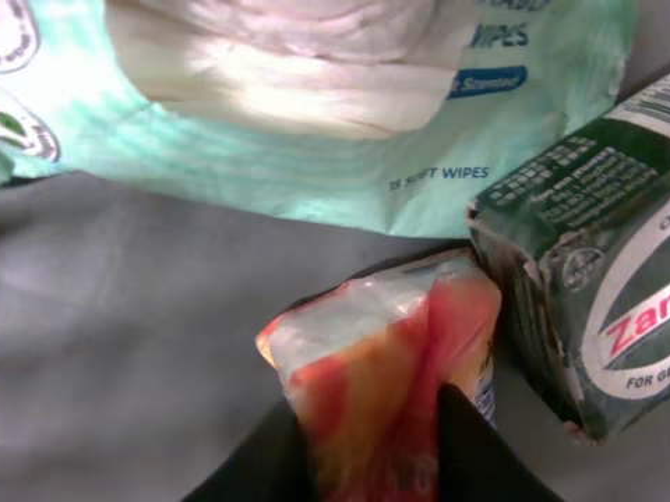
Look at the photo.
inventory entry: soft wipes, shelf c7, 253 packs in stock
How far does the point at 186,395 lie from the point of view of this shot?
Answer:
~0.107 m
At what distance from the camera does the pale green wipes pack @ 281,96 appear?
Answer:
~0.061 m
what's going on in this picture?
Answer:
a pale green pack of wipes, a worn dark green box and a shiny red, yellow and white packet are lying on a grey surface, with dark gripper tips at the bottom edge.
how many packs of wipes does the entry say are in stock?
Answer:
it says 253 packs are in stock.
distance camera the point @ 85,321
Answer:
~0.099 m
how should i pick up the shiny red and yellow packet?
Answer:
pinch it gently so the wrapper doesn't tear or what's inside get crushed.
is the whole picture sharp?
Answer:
no, it's blurry near the bottom
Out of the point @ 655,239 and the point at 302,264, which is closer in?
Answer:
The point @ 655,239
